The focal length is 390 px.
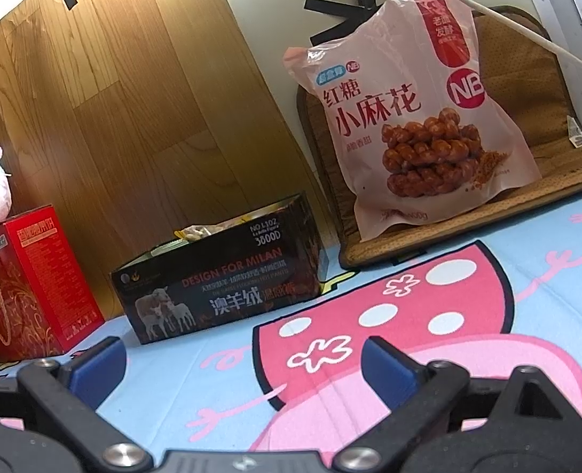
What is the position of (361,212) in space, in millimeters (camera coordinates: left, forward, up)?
(-77, 430, 26)

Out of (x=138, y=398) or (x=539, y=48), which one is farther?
(x=539, y=48)

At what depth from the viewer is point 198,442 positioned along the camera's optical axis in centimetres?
19.5

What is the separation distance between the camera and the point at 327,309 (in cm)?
30.6

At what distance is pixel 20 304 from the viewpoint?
17.23 inches

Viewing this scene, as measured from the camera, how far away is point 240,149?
1.562 ft

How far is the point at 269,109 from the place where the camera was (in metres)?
0.455

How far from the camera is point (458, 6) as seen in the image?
35.4 cm

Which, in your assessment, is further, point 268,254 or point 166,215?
point 166,215

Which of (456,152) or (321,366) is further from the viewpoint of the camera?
(456,152)

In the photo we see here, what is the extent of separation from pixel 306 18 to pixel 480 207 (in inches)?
11.83

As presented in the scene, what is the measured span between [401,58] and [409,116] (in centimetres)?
6.2

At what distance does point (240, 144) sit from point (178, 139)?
79 mm

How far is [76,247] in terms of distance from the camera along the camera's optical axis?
0.539 m

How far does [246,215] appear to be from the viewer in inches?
17.94

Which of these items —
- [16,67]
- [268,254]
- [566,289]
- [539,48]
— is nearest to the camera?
[566,289]

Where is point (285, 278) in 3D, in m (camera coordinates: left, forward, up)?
(0.005, 0.341, -0.036)

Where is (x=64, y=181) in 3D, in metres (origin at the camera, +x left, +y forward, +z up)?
(0.329, 0.513, 0.083)

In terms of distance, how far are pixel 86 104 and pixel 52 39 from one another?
0.129 m

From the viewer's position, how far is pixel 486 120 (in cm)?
34.8

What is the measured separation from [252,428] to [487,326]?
0.140 metres

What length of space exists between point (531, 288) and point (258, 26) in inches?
16.21

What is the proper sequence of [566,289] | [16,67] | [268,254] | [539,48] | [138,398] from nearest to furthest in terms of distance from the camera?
1. [566,289]
2. [138,398]
3. [268,254]
4. [539,48]
5. [16,67]
